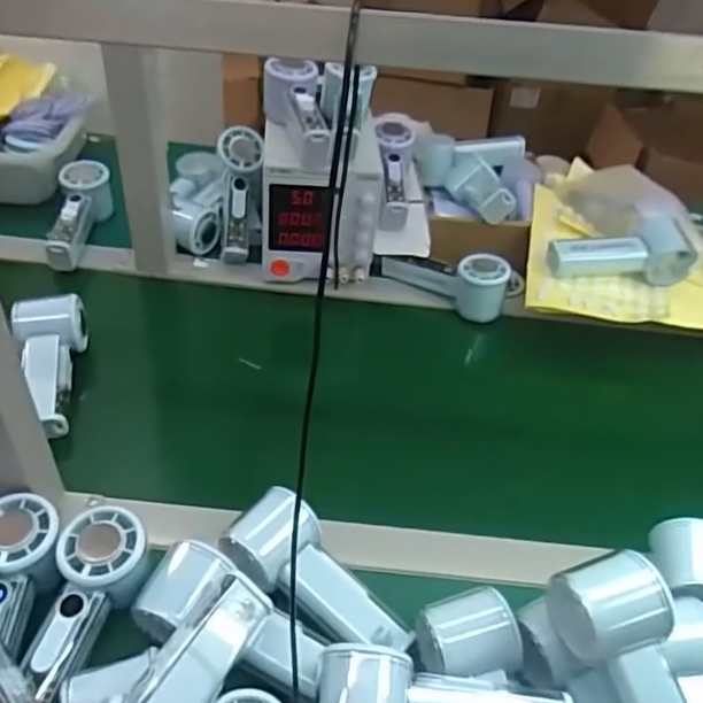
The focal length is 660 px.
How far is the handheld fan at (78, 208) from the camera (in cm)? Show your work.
Opposite edges: (91, 159), (69, 271)
True size ≈ 13.7 cm
Size in the image = √((91 - 69)² + (271 - 159)²) = 114 px
Distance = focal length · true size / size in the image = 660 · 13.7 / 114 = 79.3 cm
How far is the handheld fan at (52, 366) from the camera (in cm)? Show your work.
Opposite edges: (44, 297), (66, 435)
True size ≈ 13.0 cm
Size in the image = √((66 - 44)² + (435 - 297)²) = 140 px
Distance = focal length · true size / size in the image = 660 · 13.0 / 140 = 61.3 cm
